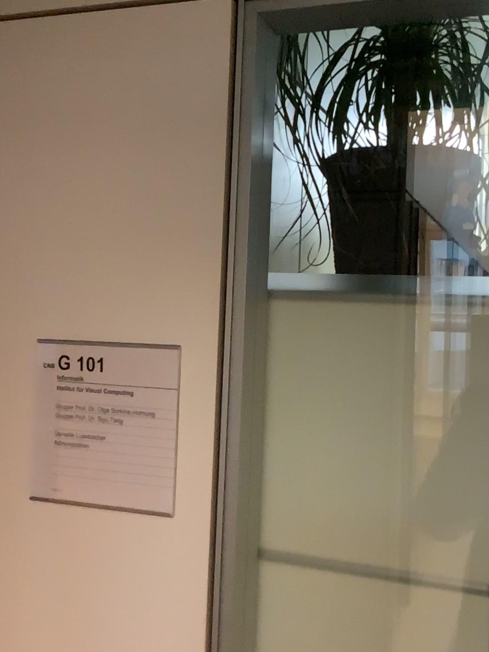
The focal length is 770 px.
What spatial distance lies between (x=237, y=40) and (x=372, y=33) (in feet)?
1.08

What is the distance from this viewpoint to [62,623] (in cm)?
105

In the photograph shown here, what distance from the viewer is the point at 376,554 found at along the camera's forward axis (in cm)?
101

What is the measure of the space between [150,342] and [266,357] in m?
0.17

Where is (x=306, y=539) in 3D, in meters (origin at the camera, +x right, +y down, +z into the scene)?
(0.08, 0.28, 1.04)

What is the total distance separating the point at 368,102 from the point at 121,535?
2.37 ft

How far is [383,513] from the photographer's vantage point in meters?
1.01

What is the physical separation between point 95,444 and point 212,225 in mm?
325

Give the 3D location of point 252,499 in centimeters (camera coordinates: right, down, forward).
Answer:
(1, 23, 104)

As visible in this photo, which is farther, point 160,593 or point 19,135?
point 19,135

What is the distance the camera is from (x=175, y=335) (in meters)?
0.99

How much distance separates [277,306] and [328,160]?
305 millimetres

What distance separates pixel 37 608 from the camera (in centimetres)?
106

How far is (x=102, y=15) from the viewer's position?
3.38ft

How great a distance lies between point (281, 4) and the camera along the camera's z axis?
3.10 ft

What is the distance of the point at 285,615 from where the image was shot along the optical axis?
106 cm

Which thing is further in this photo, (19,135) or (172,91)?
(19,135)

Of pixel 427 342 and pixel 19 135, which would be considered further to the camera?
pixel 19 135

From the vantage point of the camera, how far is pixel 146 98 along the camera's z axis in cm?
100

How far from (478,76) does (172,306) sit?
66cm

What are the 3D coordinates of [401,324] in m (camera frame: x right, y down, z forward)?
(0.20, 0.00, 1.00)
